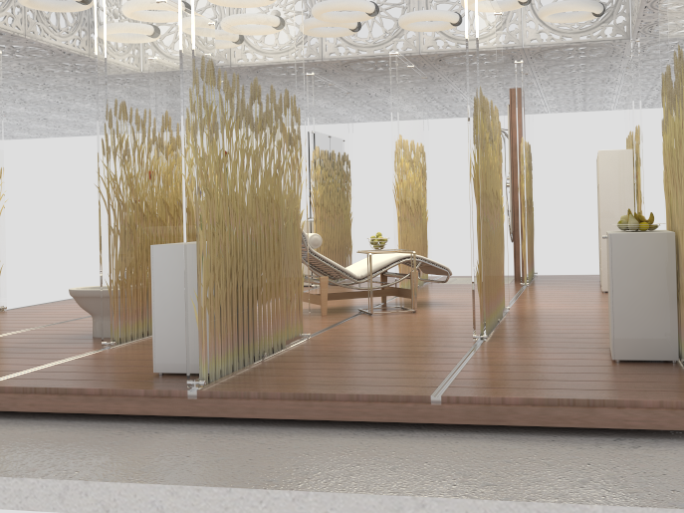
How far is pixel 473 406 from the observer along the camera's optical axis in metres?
4.12

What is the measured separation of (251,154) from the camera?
5.24 m

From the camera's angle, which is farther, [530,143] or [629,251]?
[530,143]

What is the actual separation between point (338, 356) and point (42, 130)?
49.1 feet

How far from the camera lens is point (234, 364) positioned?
4.98 m

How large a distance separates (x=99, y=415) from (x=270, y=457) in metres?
1.37

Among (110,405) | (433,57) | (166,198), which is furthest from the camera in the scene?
(433,57)

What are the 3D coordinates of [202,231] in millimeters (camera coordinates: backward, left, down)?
(-4580, 715, -130)

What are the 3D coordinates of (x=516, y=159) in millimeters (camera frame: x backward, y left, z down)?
(-10846, -2167, -1200)

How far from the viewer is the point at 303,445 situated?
4045mm

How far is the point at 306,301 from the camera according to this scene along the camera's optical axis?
621 centimetres

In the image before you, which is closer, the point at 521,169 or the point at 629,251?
the point at 629,251

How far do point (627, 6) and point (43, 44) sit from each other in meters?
6.53

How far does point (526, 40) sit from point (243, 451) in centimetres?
755

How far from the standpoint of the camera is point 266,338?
5454 mm

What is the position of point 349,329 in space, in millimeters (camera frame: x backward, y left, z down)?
(-6778, -63, 552)

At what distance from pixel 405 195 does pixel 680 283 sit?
5088mm

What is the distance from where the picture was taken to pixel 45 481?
3.68 metres

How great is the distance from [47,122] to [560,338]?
13693 mm

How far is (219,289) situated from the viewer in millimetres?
4784

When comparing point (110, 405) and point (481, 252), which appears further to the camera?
point (481, 252)

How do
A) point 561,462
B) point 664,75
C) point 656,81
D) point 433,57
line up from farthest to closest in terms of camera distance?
point 656,81, point 433,57, point 664,75, point 561,462

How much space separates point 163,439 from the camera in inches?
167
